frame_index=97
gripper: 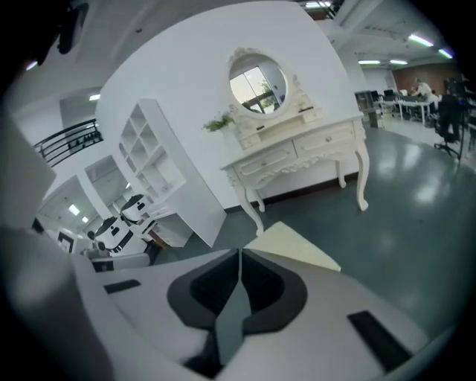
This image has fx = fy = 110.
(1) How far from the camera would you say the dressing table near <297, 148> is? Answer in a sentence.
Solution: Its depth is about 63 cm.
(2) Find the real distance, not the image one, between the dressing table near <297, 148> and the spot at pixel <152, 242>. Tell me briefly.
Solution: Close to 270 cm.
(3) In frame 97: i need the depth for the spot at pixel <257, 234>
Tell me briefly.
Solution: 112 cm.
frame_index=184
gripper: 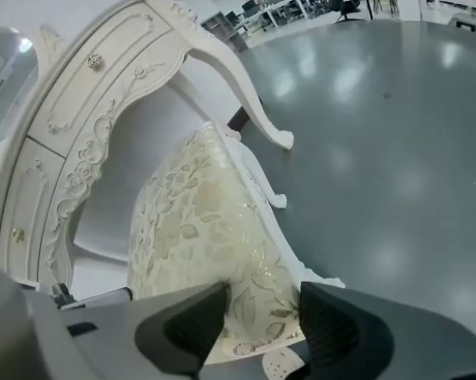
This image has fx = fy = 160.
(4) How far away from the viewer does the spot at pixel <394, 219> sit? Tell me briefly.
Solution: Around 36 cm.
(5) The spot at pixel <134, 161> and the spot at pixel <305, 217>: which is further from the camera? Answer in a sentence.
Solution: That would be the spot at pixel <134, 161>.
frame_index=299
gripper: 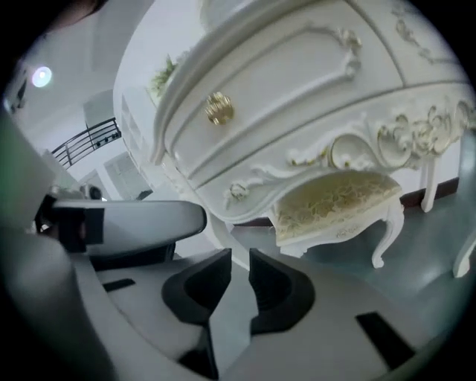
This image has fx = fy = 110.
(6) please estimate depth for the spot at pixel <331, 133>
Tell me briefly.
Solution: Roughly 8 cm from the viewpoint.
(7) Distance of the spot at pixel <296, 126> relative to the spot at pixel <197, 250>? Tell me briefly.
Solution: Roughly 120 cm.
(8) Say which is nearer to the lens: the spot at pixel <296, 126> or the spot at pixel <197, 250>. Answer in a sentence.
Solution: It's the spot at pixel <296, 126>.
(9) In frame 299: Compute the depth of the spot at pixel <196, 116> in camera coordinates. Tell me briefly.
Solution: About 14 cm.
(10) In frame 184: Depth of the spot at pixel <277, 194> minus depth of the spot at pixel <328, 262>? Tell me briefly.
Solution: 22 cm farther.
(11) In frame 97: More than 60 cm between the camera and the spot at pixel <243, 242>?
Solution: Yes
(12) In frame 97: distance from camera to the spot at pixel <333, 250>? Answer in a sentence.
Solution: The spot at pixel <333, 250> sits about 66 cm away.
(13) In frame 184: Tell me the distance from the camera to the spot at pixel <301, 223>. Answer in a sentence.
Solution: The depth is 57 cm.
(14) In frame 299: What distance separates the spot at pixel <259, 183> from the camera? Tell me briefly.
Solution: Approximately 15 cm.
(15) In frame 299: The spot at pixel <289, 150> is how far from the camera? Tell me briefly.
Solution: Maybe 11 cm.
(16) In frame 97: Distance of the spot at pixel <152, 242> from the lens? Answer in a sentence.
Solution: It's about 178 cm away.
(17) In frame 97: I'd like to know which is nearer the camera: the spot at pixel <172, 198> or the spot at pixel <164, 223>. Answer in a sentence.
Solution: The spot at pixel <172, 198> is in front.
